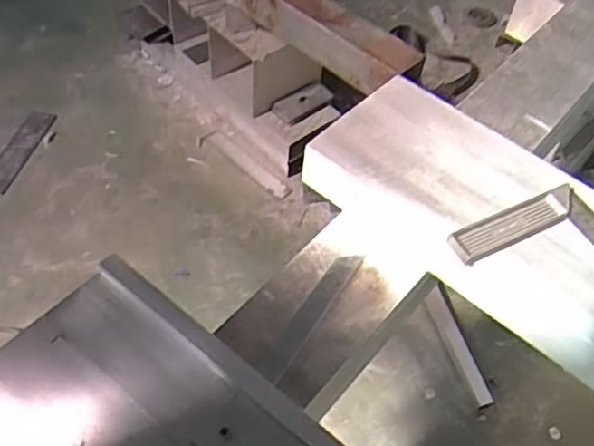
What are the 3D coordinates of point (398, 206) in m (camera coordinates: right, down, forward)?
(0.093, -0.015, 0.577)

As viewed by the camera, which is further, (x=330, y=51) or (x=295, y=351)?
(x=330, y=51)

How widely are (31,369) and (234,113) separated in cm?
100.3

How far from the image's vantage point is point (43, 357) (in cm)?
45.3

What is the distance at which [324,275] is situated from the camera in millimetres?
569

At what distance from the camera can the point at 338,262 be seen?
1.878 feet

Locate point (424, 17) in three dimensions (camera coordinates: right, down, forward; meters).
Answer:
(0.356, -0.574, 1.777)

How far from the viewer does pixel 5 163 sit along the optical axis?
129.0 centimetres

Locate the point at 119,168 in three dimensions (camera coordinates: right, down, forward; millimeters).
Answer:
(-372, -115, 1326)

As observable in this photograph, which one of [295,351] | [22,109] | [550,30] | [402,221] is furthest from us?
[22,109]

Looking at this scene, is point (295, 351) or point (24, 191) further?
point (24, 191)

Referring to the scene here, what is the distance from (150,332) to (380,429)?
0.680 metres

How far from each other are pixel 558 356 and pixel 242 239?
2.635 feet

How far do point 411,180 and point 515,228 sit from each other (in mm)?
102

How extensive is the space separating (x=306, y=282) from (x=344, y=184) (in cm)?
10.0

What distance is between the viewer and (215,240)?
4.075 feet

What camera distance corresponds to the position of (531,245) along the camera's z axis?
546 millimetres

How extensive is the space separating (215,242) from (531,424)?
2.146ft

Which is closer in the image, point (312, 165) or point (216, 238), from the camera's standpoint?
point (312, 165)

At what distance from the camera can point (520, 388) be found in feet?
3.641

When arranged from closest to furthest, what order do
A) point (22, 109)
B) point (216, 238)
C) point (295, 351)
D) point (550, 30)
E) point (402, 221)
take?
point (295, 351) < point (402, 221) < point (550, 30) < point (216, 238) < point (22, 109)

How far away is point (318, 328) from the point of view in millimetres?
534

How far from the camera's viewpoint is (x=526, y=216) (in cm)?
55.9
